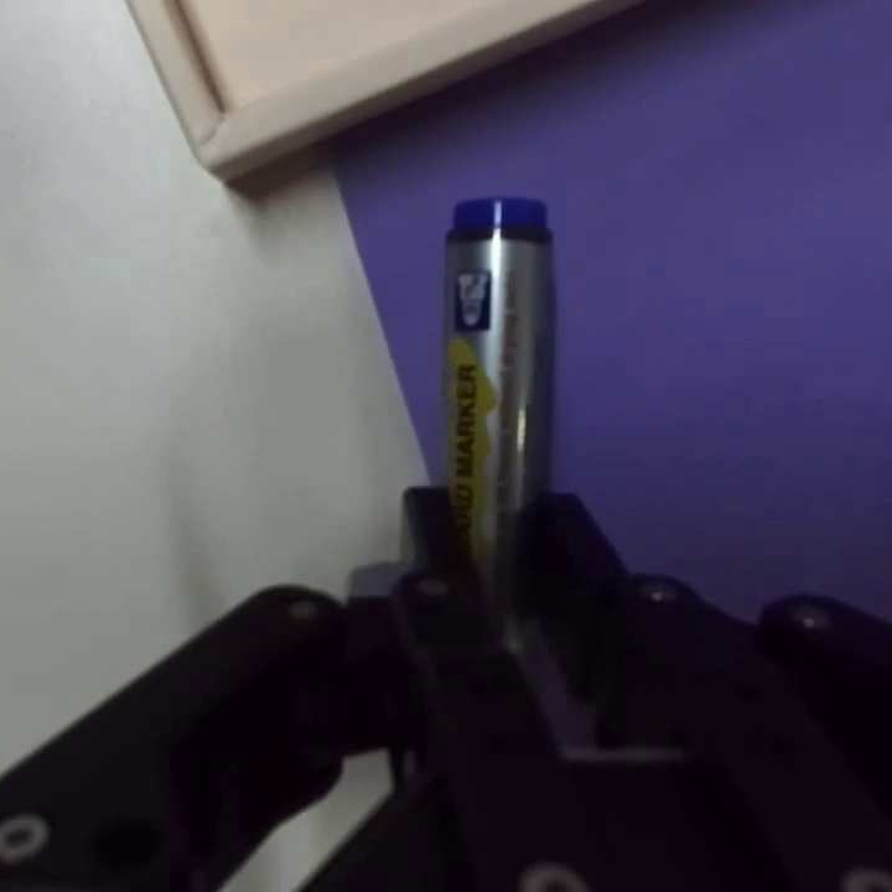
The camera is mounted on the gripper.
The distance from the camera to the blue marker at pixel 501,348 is 16cm.
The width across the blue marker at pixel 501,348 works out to 2cm.
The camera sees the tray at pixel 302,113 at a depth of 16cm.
